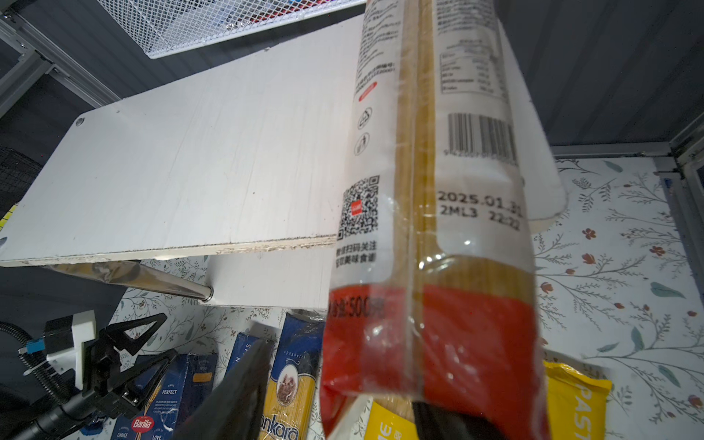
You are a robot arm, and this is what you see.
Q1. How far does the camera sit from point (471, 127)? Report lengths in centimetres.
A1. 10.0 cm

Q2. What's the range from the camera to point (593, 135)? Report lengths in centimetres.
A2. 44.2 cm

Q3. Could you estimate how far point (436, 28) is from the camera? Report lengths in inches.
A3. 5.3 in

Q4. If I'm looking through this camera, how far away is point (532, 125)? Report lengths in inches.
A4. 4.8 in

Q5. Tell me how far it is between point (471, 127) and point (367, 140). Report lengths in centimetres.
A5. 4.4 cm

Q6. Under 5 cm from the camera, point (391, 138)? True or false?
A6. false

